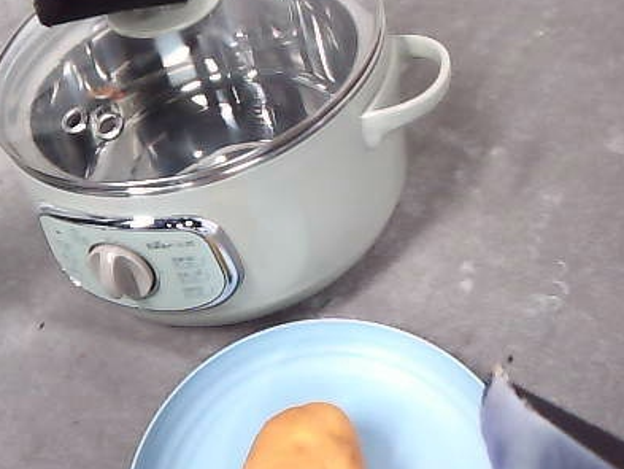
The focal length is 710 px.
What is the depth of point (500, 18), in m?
0.60
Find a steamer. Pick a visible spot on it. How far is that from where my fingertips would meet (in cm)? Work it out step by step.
Where the fingertips would meet: at (234, 392), depth: about 13.4 cm
Steamer: at (286, 240), depth: about 39.0 cm
Ahead = object depth - fingertip depth = 39.0 - 13.4 = 25.6 cm
Right of the fingertips: about 2.8 cm
Down from the fingertips: about -3.3 cm
Straight-line distance = sqrt(ahead^2 + right^2 + down^2) = sqrt(25.6^2 + 2.8^2 + (-3.3)^2) = 26.0 cm
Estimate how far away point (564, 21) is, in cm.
57.3
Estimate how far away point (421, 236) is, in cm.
47.0
